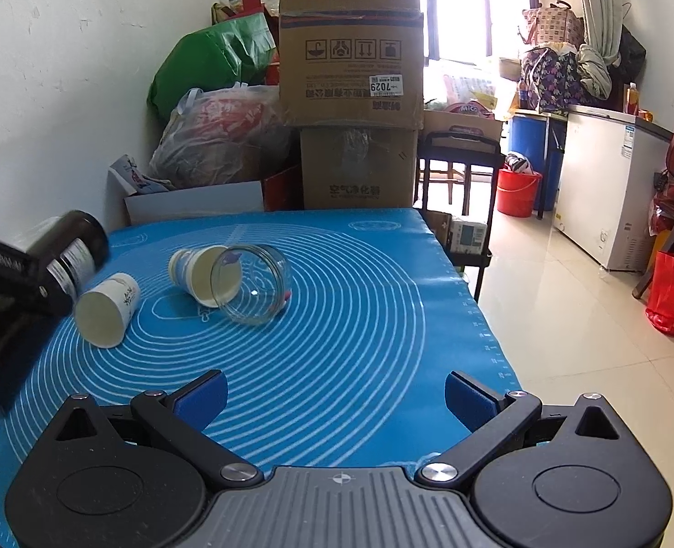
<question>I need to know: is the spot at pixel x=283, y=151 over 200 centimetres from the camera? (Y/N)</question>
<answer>N.</answer>
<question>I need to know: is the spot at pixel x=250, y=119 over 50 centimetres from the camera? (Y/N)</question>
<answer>Y.</answer>
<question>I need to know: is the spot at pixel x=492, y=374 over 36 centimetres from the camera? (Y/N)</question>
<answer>N.</answer>
